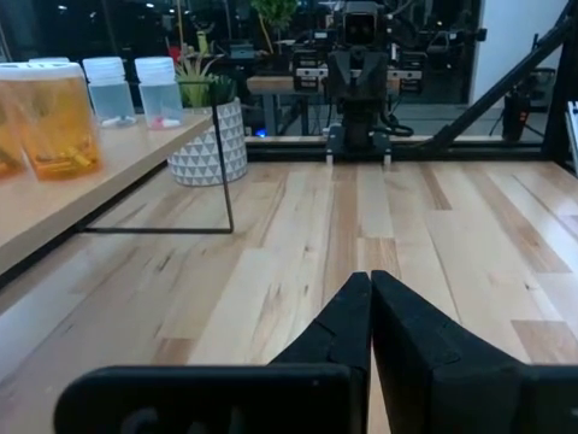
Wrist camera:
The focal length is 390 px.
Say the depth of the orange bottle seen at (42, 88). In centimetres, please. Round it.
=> 22 cm
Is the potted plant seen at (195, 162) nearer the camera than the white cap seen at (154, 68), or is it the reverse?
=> the white cap
